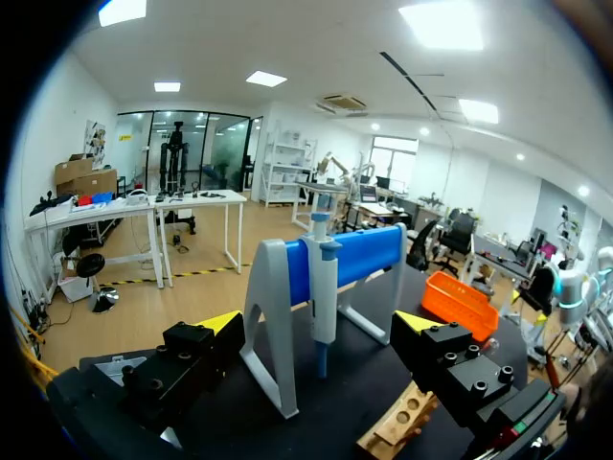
Q1. What depth does the camera see the surface at (207, 200) at?
A1. 1.43 meters

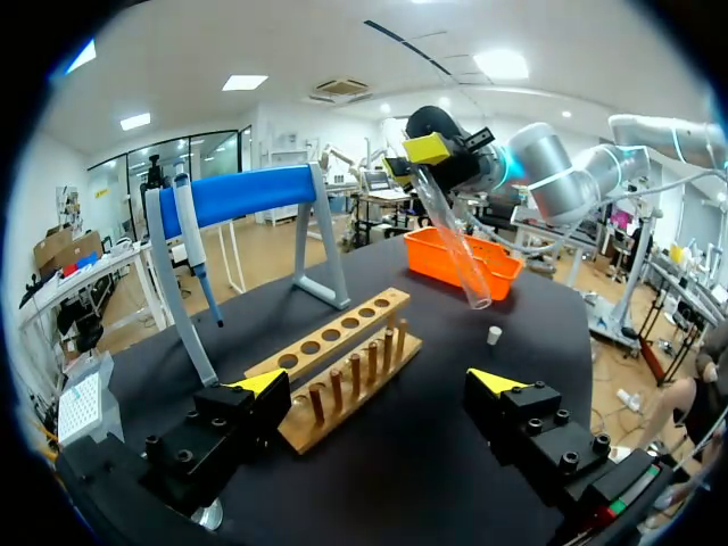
Q2. What depth does the camera see the surface at (542, 290) at?
A2. 0.55 meters

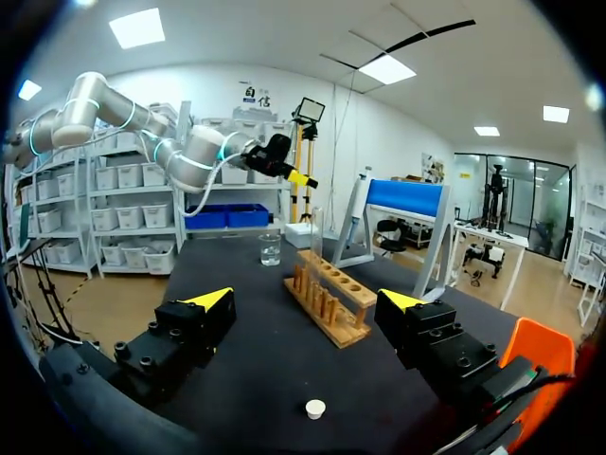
Q3. What depth does the camera see the surface at (379, 244) at?
A3. 2.43 meters

